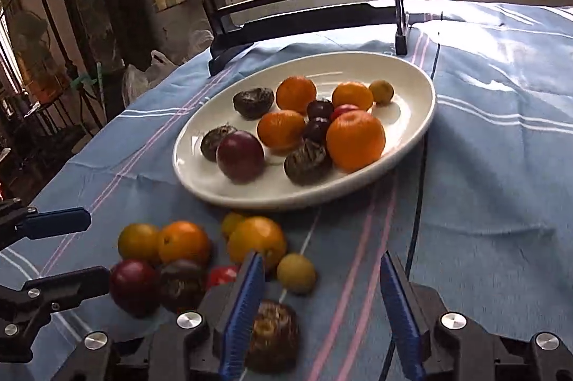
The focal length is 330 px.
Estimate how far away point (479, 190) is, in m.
0.209
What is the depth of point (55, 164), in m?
2.281
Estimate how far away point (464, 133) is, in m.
0.253
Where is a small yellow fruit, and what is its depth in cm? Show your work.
Location: (296, 273)
Edge pixels: (277, 267), (316, 280)
Span in the image = √((316 − 277)² + (280 − 267)²) = 41 px
True span ≈ 2.4 cm
Depth = focal length × true span / span in the image = 330 × 2.4 / 41 = 19.3 cm
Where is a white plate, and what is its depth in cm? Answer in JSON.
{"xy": [367, 65], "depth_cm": 36.0}
